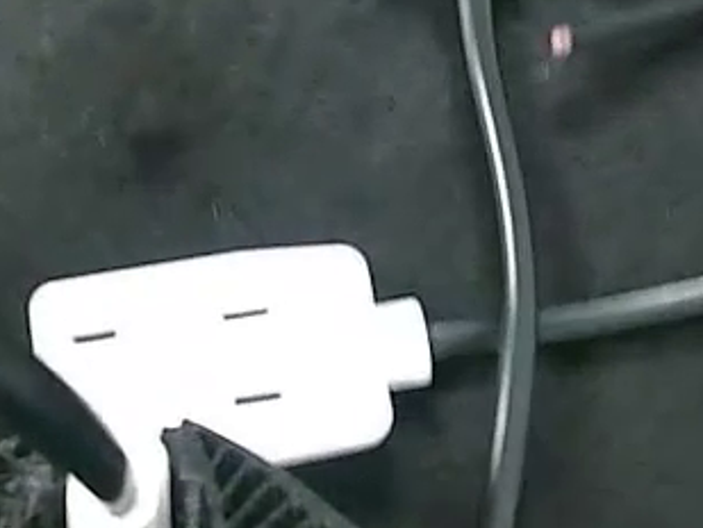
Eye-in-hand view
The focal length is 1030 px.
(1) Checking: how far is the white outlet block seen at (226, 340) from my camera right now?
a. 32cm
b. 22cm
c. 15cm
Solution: c.
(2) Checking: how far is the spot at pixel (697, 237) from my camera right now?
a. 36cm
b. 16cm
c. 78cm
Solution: b.
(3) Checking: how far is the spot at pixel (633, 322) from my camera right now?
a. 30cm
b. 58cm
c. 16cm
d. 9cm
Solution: c.
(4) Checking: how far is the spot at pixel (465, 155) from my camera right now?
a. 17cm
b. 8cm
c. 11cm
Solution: a.
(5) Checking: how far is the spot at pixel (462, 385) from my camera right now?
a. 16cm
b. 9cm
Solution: a.
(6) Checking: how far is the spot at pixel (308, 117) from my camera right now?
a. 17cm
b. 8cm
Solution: a.
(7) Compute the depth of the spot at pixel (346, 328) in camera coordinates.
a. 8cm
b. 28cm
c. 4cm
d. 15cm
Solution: d.
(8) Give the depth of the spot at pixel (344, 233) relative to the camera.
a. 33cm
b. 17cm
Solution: b.
